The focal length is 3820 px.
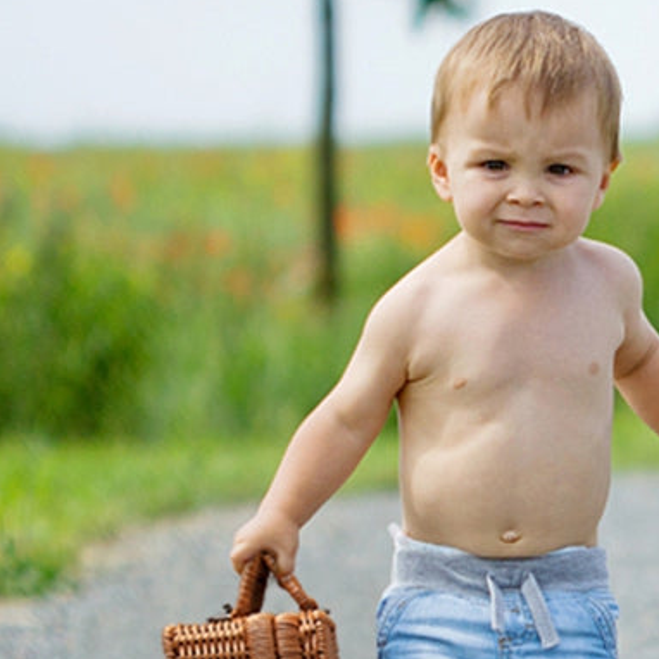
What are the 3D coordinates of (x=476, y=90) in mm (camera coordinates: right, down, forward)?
(197, -319, 5097)

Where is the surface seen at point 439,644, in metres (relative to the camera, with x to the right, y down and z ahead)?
(0.15, 0.43, 5.22)

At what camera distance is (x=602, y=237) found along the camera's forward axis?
21.8 meters

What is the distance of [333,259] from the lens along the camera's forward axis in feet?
64.2

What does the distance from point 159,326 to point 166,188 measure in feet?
34.4

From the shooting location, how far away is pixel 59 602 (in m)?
9.89

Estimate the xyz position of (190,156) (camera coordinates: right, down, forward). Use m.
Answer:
(-1.05, -1.31, 28.88)

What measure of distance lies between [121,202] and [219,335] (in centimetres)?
617

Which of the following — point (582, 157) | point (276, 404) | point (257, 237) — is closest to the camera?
point (582, 157)

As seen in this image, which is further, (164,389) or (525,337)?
(164,389)

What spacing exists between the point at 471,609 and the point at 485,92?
28.1 inches

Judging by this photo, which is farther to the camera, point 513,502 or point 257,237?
point 257,237

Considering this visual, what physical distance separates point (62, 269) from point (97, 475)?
11.4 ft

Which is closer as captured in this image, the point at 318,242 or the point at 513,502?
the point at 513,502

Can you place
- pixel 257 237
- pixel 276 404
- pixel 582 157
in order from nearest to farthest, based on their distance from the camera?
pixel 582 157 < pixel 276 404 < pixel 257 237

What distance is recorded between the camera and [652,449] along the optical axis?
15381 millimetres

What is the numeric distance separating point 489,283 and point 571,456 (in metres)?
0.28

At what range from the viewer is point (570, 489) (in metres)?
5.26

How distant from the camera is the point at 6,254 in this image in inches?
662

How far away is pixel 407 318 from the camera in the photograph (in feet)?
17.4

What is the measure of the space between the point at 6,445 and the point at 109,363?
1.56m

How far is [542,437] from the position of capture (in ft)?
17.2

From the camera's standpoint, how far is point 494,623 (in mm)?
5203
